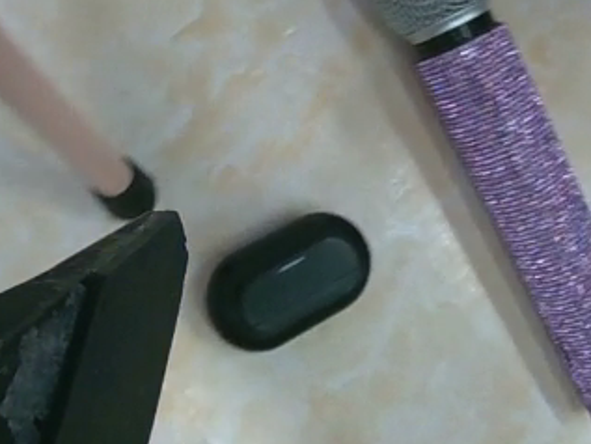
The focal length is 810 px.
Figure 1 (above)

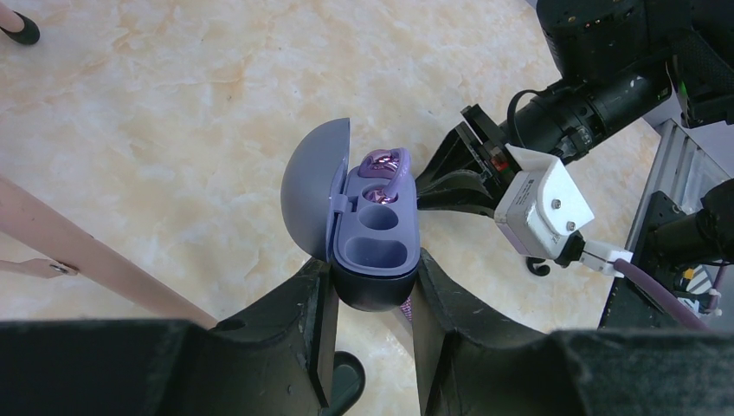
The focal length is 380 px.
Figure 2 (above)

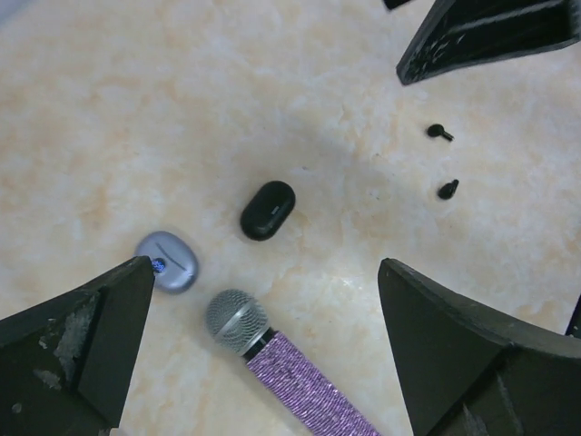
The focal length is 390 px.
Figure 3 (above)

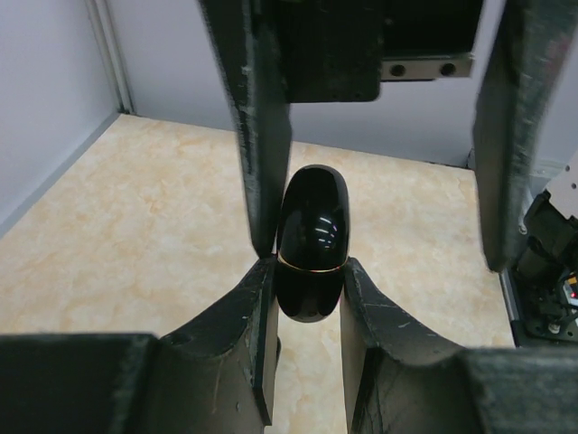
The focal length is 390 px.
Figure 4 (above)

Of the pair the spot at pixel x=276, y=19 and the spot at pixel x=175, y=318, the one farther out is the spot at pixel x=175, y=318.
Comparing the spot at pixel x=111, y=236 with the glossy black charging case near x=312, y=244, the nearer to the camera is the glossy black charging case near x=312, y=244.
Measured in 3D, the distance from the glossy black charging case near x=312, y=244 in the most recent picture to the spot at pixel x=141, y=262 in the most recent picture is 47.8 centimetres.
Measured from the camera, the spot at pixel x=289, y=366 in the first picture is 32.8 centimetres away.
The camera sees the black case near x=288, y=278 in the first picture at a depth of 30.4 centimetres.
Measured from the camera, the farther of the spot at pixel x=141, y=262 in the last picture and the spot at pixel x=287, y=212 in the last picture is the spot at pixel x=141, y=262 in the last picture.
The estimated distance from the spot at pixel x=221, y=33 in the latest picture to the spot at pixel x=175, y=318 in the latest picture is 42.4 centimetres.
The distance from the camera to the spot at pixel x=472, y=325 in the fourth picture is 49.1 centimetres.
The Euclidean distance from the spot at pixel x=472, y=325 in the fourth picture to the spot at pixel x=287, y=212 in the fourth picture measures 46.1 centimetres.
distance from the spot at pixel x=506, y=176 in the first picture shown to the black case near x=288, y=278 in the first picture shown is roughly 9.7 centimetres
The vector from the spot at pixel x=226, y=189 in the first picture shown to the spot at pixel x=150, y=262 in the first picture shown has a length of 18.7 centimetres.
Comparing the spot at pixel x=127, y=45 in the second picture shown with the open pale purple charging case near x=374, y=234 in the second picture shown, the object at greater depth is the spot at pixel x=127, y=45 in the second picture shown.
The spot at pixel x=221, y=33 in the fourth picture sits 11.7 centimetres from the camera.
